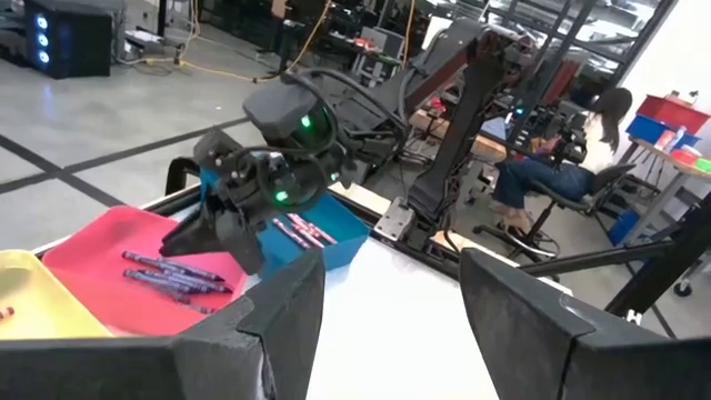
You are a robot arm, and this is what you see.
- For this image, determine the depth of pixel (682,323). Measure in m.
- 2.83 m
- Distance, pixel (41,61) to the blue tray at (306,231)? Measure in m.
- 3.13 m
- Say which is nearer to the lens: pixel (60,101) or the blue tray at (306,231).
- the blue tray at (306,231)
